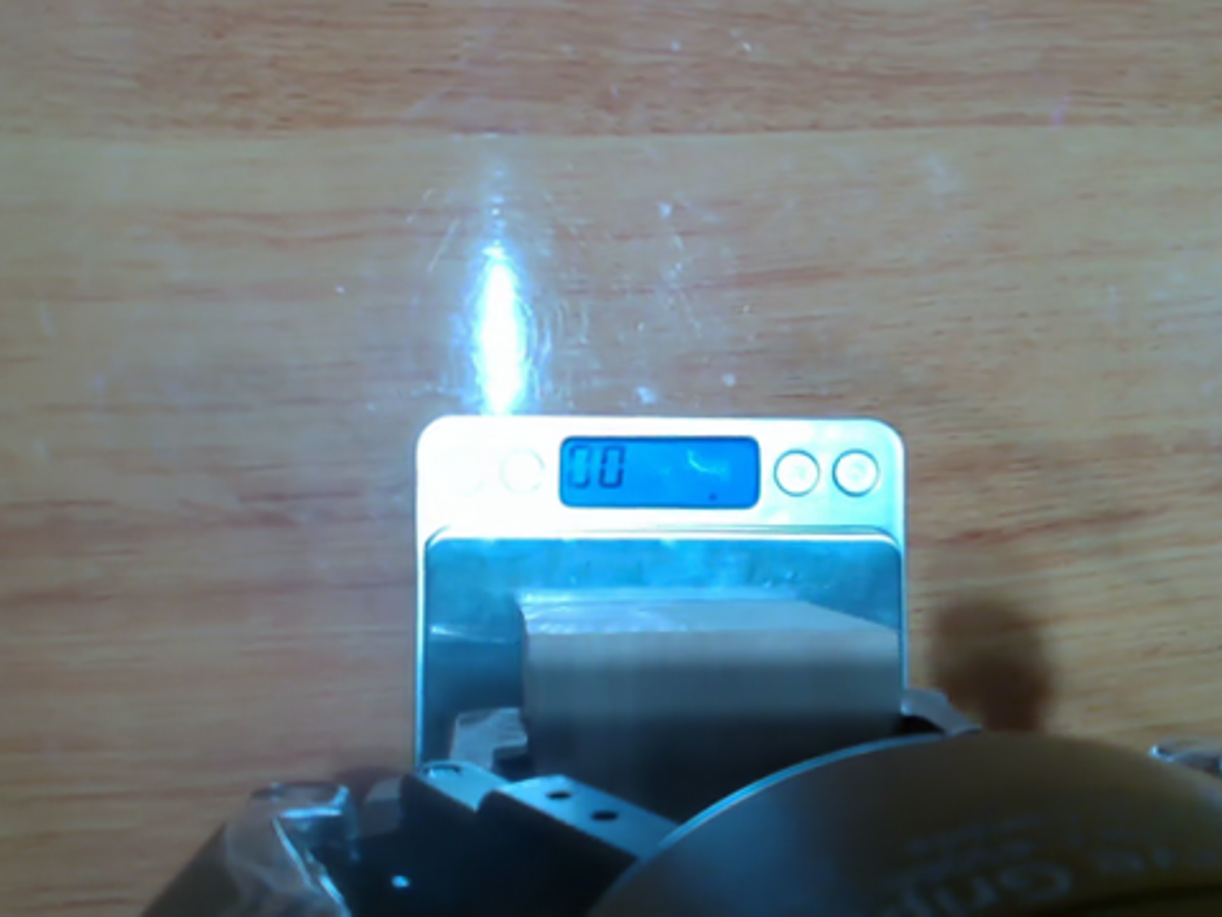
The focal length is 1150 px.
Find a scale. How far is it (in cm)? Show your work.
Pixel: (731, 518)
Opposite edges: (418, 589), (905, 589)
Size in the image = 905 - 418 = 487 px
Real size ≈ 10.3 cm
Depth = focal length * real size / size in the image = 1150 * 10.3 / 487 = 24.3 cm
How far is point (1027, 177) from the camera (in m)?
0.262
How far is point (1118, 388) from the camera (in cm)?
26.0
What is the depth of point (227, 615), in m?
0.259
